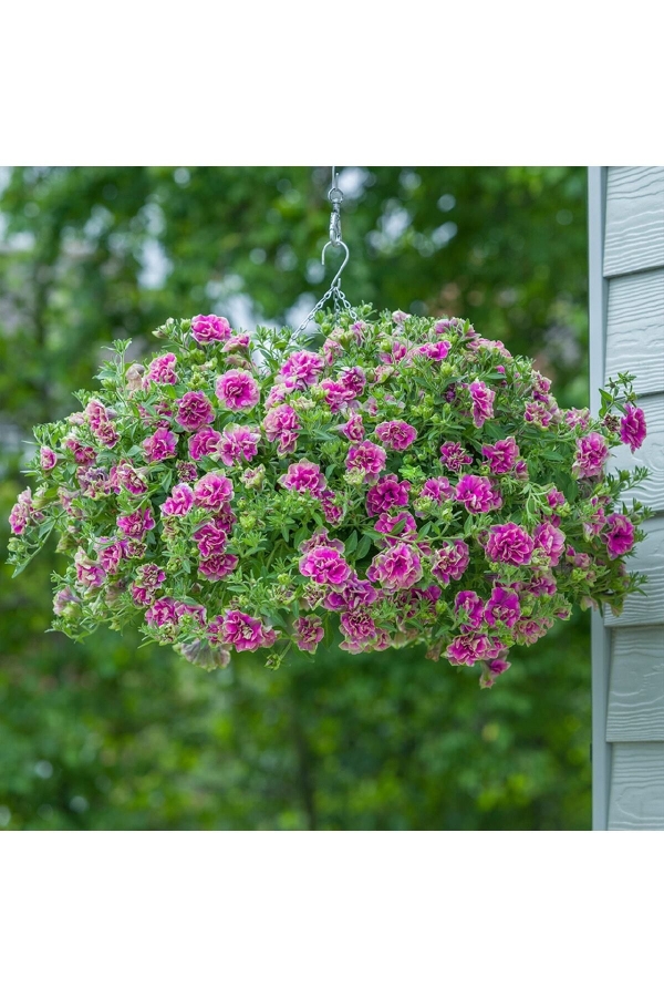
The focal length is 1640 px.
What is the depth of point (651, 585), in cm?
159.4
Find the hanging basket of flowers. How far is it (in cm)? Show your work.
Pixel: (333, 492)
Opposite edges: (19, 496), (643, 510)
Size in pixels = sqrt((643 - 19)^2 + (510 - 496)^2) = 624 px
Actual size ≈ 55.0 cm
Depth = focal length * actual size / size in pixels = 1640 * 55.0 / 624 = 144.6 cm
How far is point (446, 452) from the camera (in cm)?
143.9
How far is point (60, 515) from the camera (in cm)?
152.7
